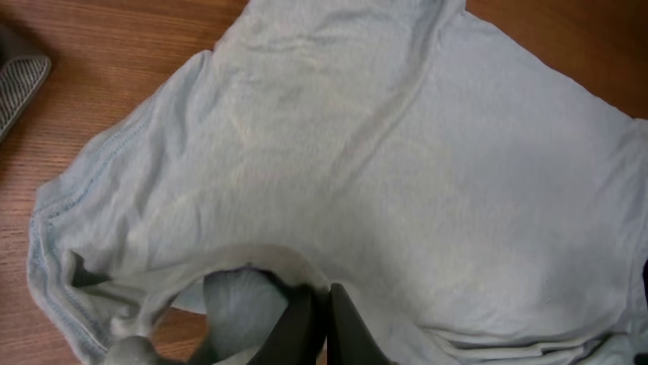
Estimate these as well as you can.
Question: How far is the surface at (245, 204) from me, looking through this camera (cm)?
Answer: 24.5 centimeters

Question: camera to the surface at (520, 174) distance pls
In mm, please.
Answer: 381 millimeters

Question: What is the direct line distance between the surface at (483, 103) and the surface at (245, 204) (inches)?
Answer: 11.2 inches

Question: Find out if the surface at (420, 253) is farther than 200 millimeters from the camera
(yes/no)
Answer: yes

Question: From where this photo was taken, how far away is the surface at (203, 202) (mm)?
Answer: 233 millimeters

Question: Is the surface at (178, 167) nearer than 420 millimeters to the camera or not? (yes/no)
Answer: yes

